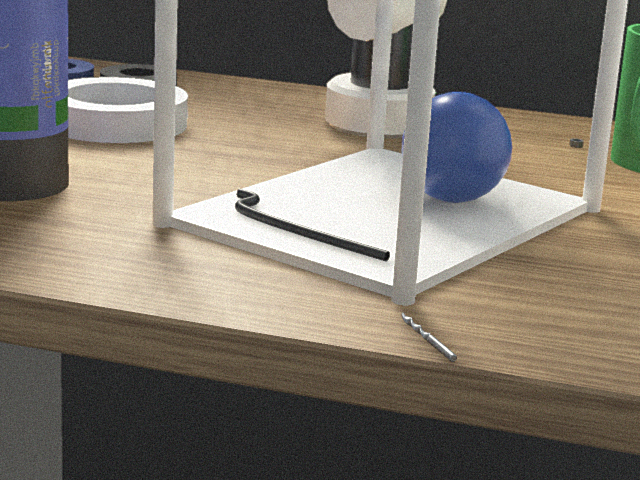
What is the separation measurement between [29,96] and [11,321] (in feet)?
0.59

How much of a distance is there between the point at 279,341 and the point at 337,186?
0.793 ft

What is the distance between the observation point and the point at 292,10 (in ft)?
4.55

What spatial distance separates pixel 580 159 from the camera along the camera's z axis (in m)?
1.00

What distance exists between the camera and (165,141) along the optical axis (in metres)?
0.78

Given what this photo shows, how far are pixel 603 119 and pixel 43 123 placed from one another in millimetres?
357

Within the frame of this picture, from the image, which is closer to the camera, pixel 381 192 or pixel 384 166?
pixel 381 192

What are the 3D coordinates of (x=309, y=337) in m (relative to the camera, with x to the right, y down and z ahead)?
(-0.005, 0.048, 0.657)

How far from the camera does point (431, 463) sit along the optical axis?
1504 millimetres

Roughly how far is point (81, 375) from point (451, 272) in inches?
36.90

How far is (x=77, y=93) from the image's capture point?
103.8cm

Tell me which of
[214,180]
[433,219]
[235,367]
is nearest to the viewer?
[235,367]

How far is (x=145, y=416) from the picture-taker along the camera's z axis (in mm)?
1591

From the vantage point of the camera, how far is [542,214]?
0.84 metres

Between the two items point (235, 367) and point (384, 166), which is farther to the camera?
point (384, 166)

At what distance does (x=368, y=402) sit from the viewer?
2.137ft

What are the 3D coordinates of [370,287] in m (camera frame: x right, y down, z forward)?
(0.027, 0.026, 0.721)

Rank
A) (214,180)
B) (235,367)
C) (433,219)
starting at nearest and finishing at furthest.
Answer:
(235,367), (433,219), (214,180)

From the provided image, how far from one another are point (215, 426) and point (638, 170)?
2.440ft

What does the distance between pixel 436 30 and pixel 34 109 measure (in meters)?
0.29

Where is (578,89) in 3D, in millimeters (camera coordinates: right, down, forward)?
(259, -151, 1329)

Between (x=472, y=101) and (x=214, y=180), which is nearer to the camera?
(x=472, y=101)

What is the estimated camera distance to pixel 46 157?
83.6 centimetres
